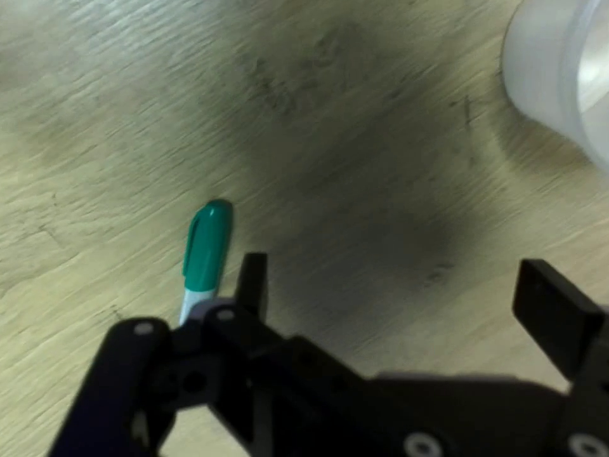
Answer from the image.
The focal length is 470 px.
Work out how far the spot at pixel (x=387, y=207) is from the camera's viewpoint. 292 millimetres
Is the point near (x=545, y=70) less than 100 millimetres out from the lens? (Y/N) N
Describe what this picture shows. A black robot gripper is over a wood-grain surface, with a green-capped marker on the left and part of a whitish round container in the top right corner.
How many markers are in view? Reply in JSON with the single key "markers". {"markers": 1}
Report the depth value at the marker near (x=209, y=250). 260 millimetres
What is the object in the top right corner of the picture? a whitish, round container
